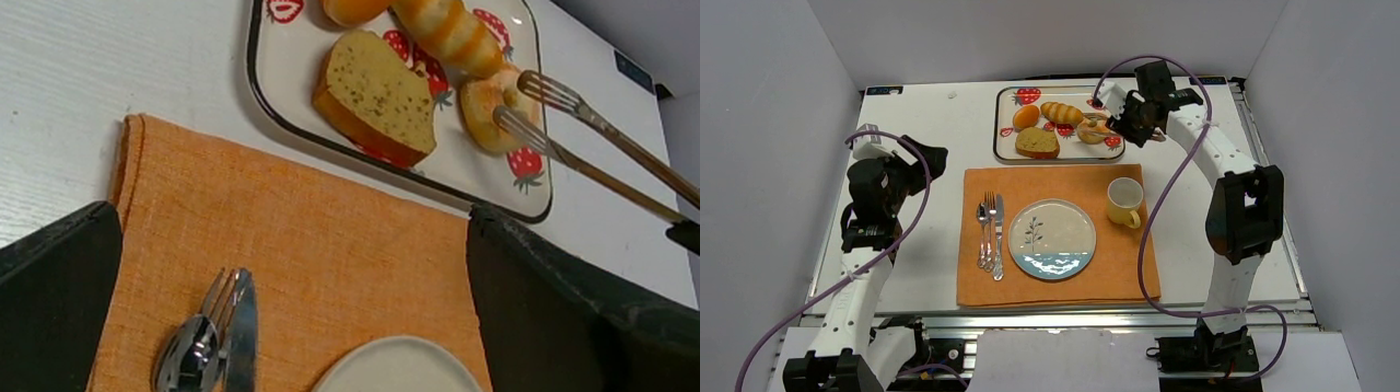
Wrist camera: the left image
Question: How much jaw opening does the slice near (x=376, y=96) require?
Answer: 11.2 cm

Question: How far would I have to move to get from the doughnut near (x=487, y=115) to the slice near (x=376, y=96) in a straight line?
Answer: 14.0 cm

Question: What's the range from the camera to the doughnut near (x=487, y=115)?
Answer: 55.9 cm

